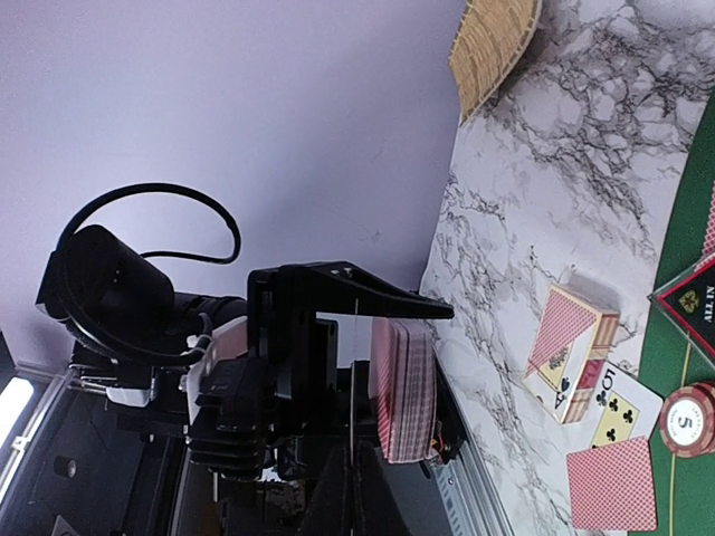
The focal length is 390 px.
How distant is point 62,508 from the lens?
7.147 feet

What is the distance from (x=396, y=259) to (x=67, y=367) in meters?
0.76

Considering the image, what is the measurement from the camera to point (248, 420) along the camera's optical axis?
11.3 centimetres

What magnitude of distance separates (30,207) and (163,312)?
0.59 metres

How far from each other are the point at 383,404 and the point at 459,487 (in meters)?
0.33

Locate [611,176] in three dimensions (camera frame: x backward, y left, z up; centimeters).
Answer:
(-23.1, -19.2, 6.4)

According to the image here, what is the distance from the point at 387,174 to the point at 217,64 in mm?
309

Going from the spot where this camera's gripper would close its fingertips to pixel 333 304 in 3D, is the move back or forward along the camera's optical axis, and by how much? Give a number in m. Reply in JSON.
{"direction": "forward", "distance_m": 0.090}

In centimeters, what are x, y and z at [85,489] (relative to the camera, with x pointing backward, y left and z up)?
(-257.5, 245.2, -209.6)

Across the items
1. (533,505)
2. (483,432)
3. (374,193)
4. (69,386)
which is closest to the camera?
(533,505)

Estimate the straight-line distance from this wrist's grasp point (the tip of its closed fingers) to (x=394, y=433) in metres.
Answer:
0.07

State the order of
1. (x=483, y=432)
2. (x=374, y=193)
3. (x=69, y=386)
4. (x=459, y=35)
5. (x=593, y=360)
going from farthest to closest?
(x=69, y=386), (x=374, y=193), (x=459, y=35), (x=483, y=432), (x=593, y=360)

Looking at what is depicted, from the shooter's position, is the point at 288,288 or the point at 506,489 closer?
the point at 288,288

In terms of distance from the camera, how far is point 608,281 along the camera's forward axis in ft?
0.77

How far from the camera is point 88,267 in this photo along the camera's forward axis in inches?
6.45

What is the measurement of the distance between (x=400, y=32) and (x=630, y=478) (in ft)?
1.88

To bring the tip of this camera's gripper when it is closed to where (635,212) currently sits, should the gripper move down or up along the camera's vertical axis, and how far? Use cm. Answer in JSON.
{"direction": "up", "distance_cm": 8.7}

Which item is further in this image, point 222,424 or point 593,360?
point 593,360

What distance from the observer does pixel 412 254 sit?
66.1 cm

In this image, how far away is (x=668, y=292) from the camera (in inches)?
6.75

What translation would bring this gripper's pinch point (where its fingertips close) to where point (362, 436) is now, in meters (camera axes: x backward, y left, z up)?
(-0.097, -0.006, -0.039)

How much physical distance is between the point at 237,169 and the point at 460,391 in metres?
0.45

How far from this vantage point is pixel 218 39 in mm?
464

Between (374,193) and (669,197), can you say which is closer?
(669,197)

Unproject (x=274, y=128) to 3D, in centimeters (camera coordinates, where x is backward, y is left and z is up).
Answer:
(-53.7, 10.9, 20.0)

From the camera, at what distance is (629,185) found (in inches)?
8.42

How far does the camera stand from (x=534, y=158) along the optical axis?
0.33m
